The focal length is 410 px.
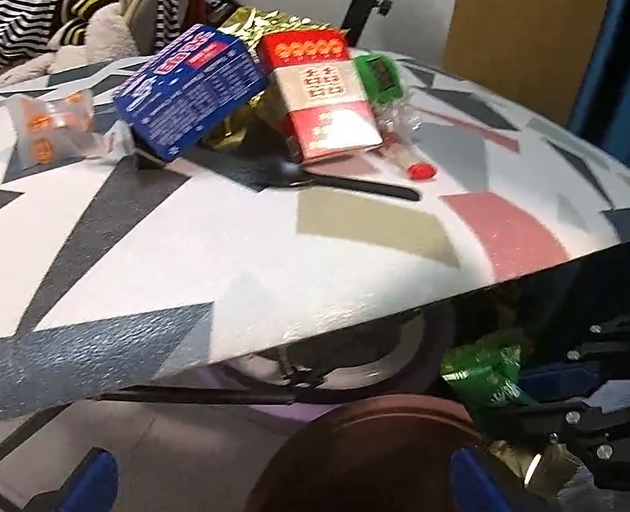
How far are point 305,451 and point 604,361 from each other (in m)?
0.216

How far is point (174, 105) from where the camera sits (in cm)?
21.6

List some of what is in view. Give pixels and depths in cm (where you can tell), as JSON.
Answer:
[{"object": "clear packet", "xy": [50, 121]}, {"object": "blue box", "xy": [193, 87], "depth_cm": 21.6}, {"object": "patterned table", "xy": [149, 235], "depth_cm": 18.8}, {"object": "wrapper", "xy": [483, 377], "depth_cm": 18.1}, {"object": "black spoon", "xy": [337, 181], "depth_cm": 24.5}, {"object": "red box", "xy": [323, 94], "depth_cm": 24.2}]

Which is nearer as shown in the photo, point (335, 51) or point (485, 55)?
point (335, 51)

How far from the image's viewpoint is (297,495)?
0.322 m

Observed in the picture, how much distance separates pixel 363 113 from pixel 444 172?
0.077 metres

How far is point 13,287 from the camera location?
0.495 feet

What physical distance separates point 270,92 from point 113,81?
0.300 metres

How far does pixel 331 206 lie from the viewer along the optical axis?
226 millimetres

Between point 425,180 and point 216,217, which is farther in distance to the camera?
point 425,180

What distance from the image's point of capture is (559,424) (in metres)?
0.151

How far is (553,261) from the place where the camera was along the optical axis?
9.51 inches

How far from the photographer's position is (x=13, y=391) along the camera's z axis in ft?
0.384

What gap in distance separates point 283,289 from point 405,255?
0.068 m

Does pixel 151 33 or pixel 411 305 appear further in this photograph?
pixel 151 33

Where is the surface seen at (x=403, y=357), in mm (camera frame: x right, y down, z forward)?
(118, 130, 520)

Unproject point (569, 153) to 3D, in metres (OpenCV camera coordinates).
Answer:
(0.312, -0.141, 0.428)

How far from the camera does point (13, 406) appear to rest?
4.50 inches
